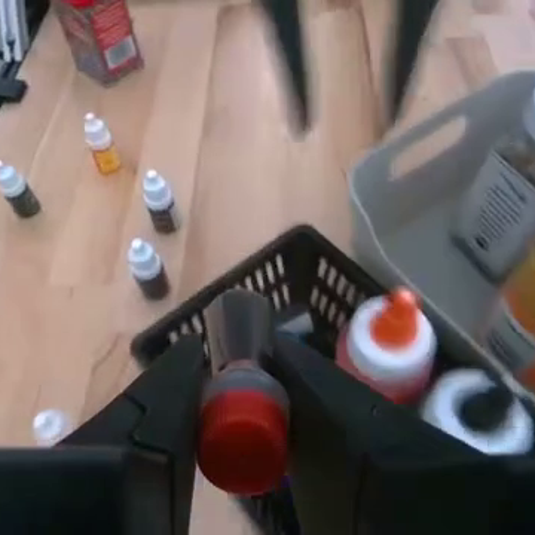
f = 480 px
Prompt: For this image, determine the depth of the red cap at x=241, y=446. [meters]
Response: Around 0.080m

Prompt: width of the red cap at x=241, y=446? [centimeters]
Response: Around 1.4cm

